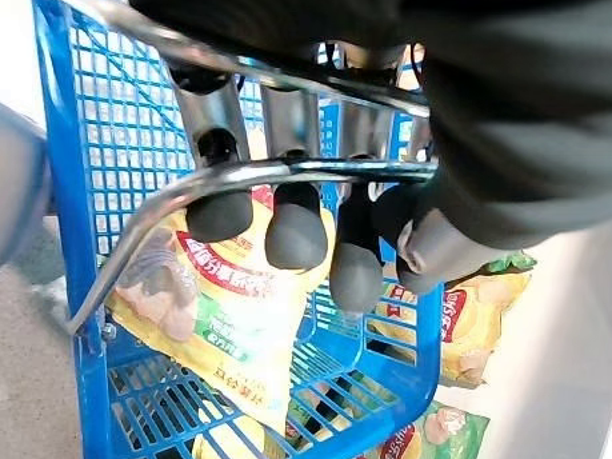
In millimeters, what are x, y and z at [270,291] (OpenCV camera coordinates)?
(-22, 39, 255)

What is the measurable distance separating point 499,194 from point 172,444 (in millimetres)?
249

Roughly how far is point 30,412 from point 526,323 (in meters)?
0.654

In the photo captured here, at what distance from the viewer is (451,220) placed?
0.087m

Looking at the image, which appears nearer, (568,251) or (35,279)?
(568,251)

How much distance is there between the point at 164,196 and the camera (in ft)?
0.352

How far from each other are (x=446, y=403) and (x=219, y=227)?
0.430m

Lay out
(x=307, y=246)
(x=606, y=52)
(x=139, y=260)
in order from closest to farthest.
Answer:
(x=606, y=52) → (x=307, y=246) → (x=139, y=260)

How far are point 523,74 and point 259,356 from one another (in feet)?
0.724

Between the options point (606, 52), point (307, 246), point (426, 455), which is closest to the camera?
point (606, 52)

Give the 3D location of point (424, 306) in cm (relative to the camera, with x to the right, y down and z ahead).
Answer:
(9.8, 6.4, 34.2)

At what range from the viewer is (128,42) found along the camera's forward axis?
285 millimetres

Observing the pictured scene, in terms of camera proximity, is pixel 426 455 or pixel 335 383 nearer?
pixel 335 383

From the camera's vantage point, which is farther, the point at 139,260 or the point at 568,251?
the point at 568,251

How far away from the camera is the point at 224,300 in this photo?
0.815ft

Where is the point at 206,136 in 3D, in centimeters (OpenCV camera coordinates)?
(-2.7, -2.5, 11.7)

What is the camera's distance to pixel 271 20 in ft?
0.256

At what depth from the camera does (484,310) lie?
46.1 cm

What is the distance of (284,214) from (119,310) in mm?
164

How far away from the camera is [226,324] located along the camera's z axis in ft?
0.803

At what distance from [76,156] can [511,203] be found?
7.12 inches

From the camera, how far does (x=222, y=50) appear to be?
87 millimetres

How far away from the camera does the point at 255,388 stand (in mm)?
240
